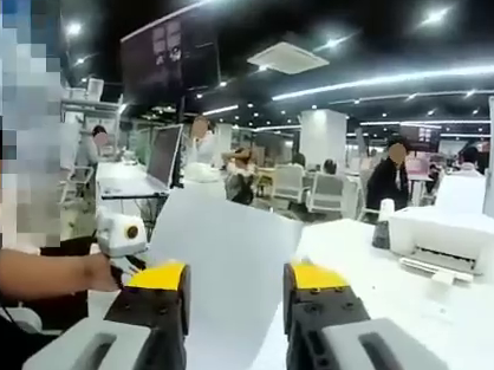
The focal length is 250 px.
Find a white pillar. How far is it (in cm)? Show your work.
Pixel: (323, 127)
Opposite edges: (321, 164), (324, 110)
Apparent size = √((324 - 321)² + (164 - 110)²) = 54 px
Physical size ≈ 124.9 cm
Distance = focal length · physical size / apparent size = 250 · 124.9 / 54 = 578.2 cm
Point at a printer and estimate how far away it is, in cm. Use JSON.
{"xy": [436, 239], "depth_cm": 55.5}
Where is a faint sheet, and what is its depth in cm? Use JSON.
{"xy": [236, 247], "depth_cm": 29.9}
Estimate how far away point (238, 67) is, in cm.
432.8
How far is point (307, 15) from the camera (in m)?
2.63
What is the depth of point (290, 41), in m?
2.92
